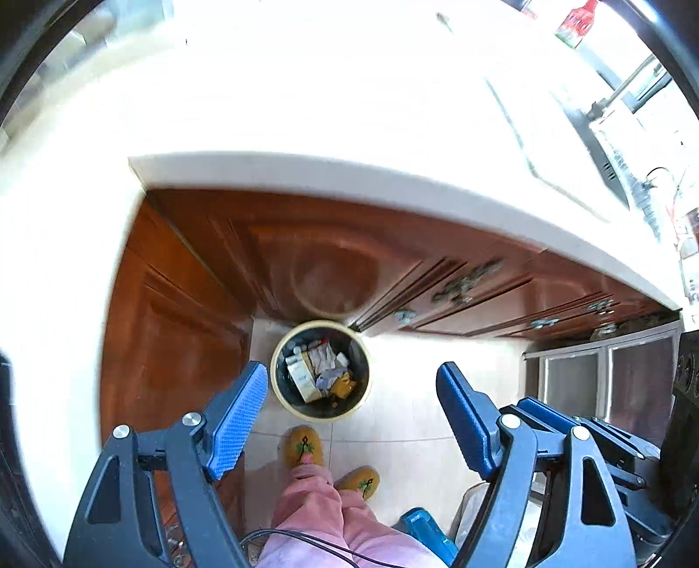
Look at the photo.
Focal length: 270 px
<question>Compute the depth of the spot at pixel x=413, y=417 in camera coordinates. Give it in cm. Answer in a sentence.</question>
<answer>From the look of it, the spot at pixel x=413, y=417 is 84.9 cm from the camera.</answer>
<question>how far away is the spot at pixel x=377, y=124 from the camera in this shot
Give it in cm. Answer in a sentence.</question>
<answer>The spot at pixel x=377, y=124 is at a depth of 14.0 cm.</answer>
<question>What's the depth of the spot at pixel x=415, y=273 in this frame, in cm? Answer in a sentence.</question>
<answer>The z-distance from the camera to the spot at pixel x=415, y=273 is 30.6 cm.</answer>
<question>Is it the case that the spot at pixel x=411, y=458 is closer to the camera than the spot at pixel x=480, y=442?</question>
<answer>no</answer>
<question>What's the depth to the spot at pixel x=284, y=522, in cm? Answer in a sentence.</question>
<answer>The range from the camera to the spot at pixel x=284, y=522 is 40.2 cm.</answer>
